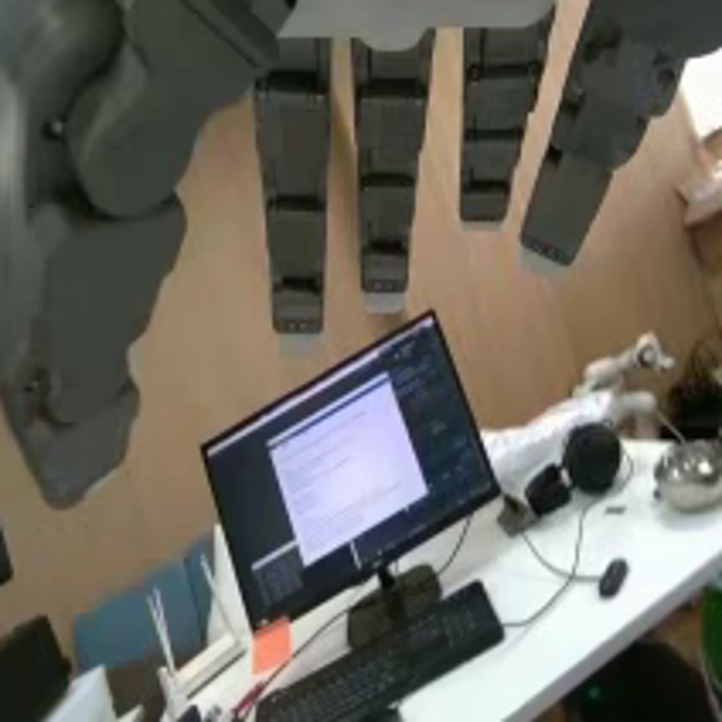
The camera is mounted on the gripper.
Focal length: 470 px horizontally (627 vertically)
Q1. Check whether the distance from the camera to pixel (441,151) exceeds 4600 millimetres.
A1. no

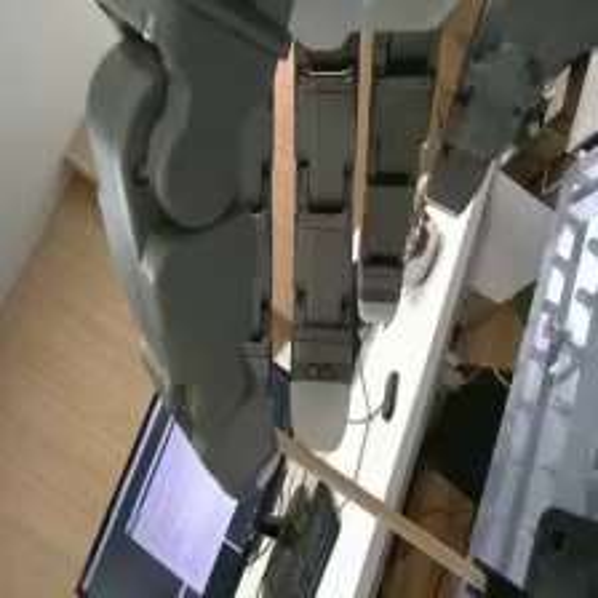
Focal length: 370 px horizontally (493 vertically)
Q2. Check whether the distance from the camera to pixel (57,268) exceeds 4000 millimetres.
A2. no

